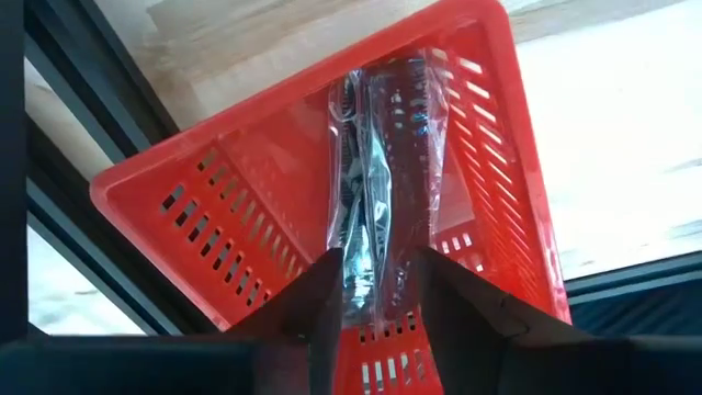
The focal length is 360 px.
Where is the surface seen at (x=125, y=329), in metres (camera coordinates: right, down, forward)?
(-0.142, 0.080, 0.219)

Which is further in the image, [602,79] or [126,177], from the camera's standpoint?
[602,79]

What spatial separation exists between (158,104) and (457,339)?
135mm

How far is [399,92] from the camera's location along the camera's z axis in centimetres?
10.5

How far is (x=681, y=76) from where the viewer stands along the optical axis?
13.1 centimetres

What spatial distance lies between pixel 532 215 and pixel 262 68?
10.6 centimetres

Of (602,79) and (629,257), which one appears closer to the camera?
(602,79)

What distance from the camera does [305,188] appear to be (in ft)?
0.502

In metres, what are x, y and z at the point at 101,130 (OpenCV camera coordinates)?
(-0.095, -0.027, 0.133)

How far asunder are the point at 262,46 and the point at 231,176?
0.050 m

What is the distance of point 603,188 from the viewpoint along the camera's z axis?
16.0cm

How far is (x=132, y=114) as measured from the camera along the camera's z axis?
129 millimetres

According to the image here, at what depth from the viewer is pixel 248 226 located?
0.482ft

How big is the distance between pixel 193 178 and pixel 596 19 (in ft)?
0.491

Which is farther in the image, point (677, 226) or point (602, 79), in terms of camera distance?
point (677, 226)

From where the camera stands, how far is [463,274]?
0.275ft

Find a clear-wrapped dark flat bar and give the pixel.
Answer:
(377, 209)

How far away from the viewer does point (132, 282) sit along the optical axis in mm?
182
